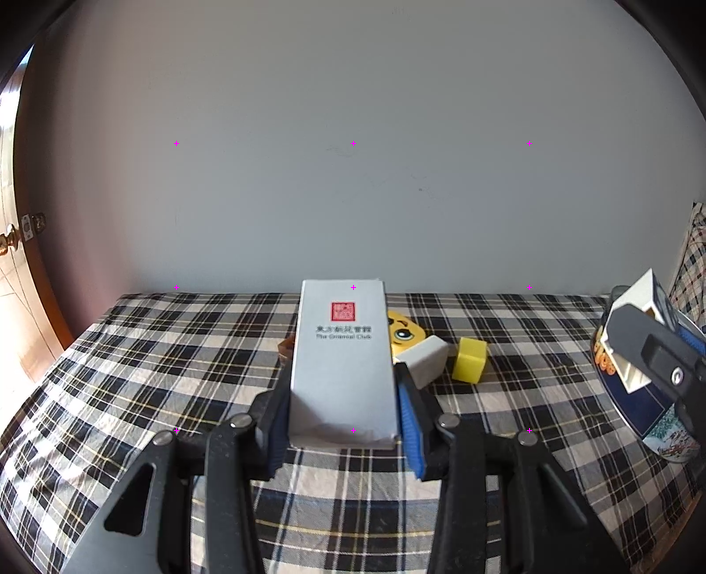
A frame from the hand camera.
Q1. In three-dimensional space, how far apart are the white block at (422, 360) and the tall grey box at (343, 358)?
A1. 10.7 cm

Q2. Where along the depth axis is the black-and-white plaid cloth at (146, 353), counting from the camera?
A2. 24.7 cm

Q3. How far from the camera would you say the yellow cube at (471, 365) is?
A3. 20.2 cm

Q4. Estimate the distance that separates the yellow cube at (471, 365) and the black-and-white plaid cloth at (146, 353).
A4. 33.8 cm

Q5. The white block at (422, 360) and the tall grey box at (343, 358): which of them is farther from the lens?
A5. the white block

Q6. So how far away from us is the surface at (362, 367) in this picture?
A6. 10.2 cm

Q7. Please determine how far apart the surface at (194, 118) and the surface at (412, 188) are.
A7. 32.0 cm

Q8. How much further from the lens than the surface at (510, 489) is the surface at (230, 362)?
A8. 19.2 cm

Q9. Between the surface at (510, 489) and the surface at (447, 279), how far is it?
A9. 32.7 cm

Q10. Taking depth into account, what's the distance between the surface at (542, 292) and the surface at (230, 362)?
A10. 45.0 cm

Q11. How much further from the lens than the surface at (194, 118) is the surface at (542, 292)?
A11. 8.0 cm

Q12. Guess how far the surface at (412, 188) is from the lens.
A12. 30.8 cm

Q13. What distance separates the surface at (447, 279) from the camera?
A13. 35.4 cm

